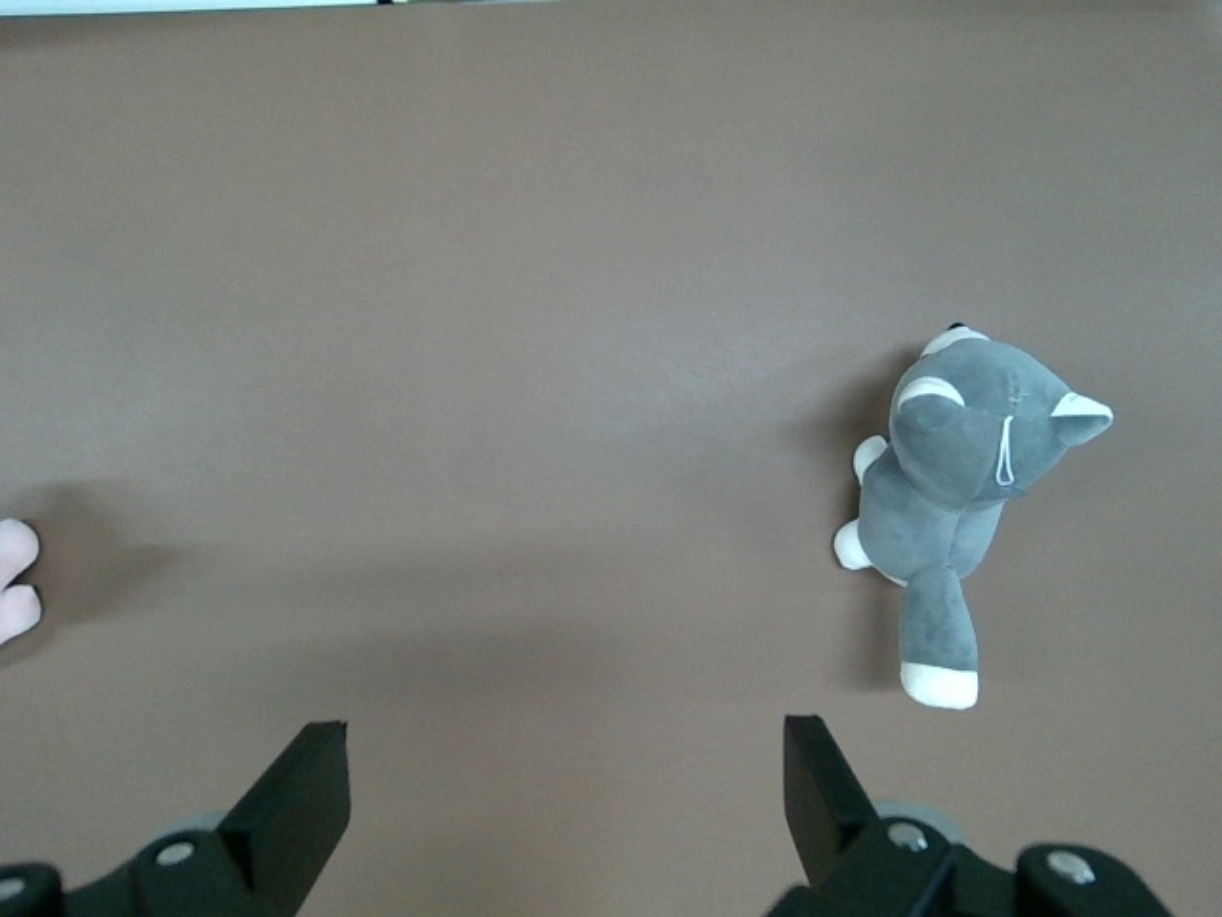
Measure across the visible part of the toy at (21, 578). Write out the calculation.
Real span ≈ 9.0 cm
Endpoints: (21, 522), (21, 633)
Span in the image = 633 − 522 = 111 px
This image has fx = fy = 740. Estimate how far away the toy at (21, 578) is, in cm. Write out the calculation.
Depth = focal length × real span ÷ span in the image = 740 × 9.0 ÷ 111 = 60.0 cm
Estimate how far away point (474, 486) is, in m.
0.620
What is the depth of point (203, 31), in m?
0.609
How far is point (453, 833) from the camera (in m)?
0.627
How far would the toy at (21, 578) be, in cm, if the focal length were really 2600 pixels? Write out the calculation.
Depth = focal length × real span ÷ span in the image = 2600 × 9.0 ÷ 111 = 210.8 cm
